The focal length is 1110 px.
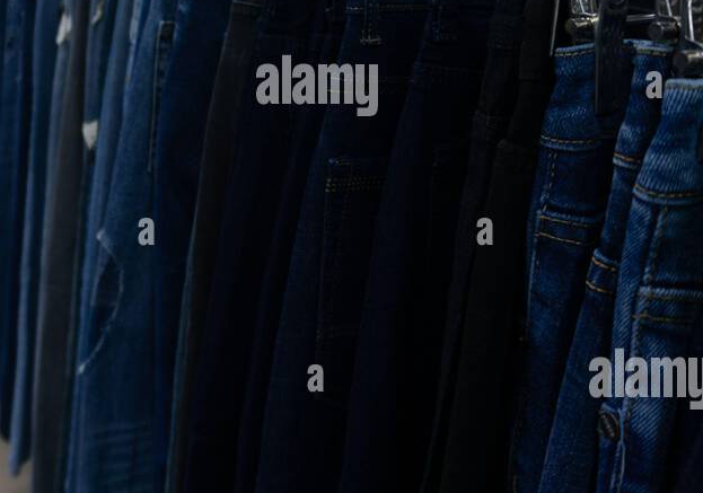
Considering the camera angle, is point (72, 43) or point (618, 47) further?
point (72, 43)

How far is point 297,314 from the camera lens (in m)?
1.15

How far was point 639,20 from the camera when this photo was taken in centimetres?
88

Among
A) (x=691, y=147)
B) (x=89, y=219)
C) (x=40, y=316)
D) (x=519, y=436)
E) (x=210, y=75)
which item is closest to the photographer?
(x=691, y=147)

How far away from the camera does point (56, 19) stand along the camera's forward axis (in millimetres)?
2191

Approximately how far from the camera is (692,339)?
0.79 m

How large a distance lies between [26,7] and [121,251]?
1164mm

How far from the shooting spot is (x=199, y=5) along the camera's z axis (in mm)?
1374

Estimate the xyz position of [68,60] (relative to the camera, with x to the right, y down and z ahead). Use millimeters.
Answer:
(-513, -336, 1967)

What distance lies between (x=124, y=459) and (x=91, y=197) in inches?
16.1

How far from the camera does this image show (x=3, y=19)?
289cm

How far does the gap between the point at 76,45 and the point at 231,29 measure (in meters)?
0.74

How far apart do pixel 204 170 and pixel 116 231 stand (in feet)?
0.97

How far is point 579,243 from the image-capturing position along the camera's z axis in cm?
87

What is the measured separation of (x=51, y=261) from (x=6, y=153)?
2.19 feet

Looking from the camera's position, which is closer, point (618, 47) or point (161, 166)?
point (618, 47)

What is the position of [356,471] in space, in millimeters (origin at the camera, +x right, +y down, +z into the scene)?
(4, 221, 1124)

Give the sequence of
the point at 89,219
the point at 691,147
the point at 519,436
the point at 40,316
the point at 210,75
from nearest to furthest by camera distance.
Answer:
the point at 691,147 → the point at 519,436 → the point at 210,75 → the point at 89,219 → the point at 40,316

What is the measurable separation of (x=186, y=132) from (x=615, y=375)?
79cm

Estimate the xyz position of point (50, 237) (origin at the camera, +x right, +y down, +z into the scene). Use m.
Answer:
(-0.55, -0.02, 2.03)

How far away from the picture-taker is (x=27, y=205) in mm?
2272

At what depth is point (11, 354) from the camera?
8.26 feet

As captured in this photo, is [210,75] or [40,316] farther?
[40,316]
